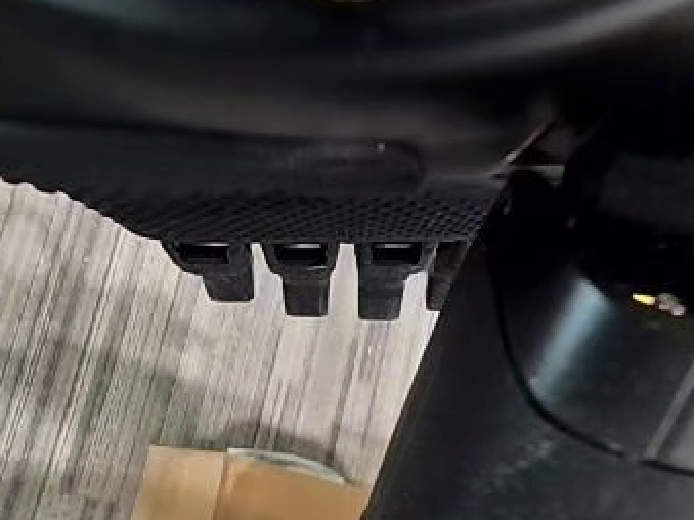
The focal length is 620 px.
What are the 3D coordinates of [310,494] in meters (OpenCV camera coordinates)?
(-0.028, 0.179, 0.452)

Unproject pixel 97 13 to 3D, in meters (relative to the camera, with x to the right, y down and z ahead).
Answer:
(-0.019, -0.018, 0.050)

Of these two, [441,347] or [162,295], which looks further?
[162,295]

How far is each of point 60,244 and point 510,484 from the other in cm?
55.1

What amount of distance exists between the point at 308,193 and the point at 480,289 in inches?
0.89

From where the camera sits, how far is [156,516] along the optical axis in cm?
54.5

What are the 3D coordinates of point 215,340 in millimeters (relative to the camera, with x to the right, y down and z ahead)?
(-129, 81, 606)

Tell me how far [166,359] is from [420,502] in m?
0.535

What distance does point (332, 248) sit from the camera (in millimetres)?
156

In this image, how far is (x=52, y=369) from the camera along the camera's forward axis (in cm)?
52.7

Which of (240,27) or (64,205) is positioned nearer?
(240,27)

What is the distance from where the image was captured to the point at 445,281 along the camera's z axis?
0.523ft

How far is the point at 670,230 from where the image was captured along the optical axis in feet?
0.216

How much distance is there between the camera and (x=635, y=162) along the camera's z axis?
64 mm

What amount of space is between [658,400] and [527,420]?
0.013m

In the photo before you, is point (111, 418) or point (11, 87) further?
point (111, 418)

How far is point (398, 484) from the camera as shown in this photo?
81 mm

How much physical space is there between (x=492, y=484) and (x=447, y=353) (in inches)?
0.65

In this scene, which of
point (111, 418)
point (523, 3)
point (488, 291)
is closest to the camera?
point (523, 3)

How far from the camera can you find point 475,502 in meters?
0.071

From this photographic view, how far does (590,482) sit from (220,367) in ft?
1.858

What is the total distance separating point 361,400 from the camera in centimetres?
68.8

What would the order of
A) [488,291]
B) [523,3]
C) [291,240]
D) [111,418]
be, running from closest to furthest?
1. [523,3]
2. [488,291]
3. [291,240]
4. [111,418]
